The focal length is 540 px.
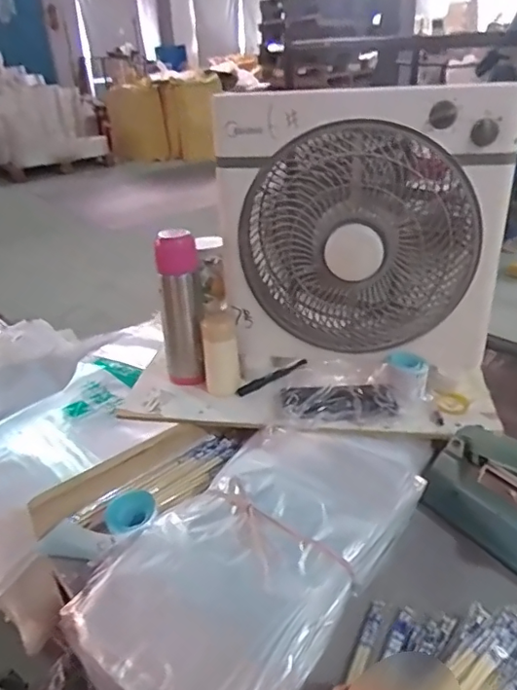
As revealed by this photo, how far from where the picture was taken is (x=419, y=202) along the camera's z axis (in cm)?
73.3

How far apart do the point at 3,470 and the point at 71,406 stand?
16.7 cm

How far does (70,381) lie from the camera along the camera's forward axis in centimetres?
117.6

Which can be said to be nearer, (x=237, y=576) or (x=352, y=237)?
(x=237, y=576)

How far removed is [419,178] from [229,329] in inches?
13.11

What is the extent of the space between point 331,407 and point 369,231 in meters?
0.243

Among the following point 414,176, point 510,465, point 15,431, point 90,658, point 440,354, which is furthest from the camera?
point 15,431

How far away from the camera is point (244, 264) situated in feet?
2.676

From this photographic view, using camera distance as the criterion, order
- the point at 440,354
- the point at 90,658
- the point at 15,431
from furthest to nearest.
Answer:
the point at 15,431, the point at 440,354, the point at 90,658

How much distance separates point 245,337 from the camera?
2.841 feet

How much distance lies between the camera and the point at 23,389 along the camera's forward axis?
113.5 cm

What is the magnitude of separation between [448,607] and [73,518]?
1.506 feet

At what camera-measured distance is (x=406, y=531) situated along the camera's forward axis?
67.2 cm

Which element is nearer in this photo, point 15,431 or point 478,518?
point 478,518

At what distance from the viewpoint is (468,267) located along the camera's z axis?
752 mm

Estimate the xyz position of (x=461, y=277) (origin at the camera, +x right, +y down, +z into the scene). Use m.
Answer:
(0.286, -0.094, 0.763)

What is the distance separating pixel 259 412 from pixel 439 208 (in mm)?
388

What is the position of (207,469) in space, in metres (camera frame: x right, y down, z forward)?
(-0.072, 0.177, 0.772)

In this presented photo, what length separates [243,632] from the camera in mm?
525

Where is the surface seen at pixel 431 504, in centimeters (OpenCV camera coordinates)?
(22.1, 20.4, 69.4)

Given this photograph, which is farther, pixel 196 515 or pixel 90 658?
pixel 196 515

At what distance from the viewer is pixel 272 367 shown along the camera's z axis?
0.888m

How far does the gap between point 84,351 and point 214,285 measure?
0.492 m
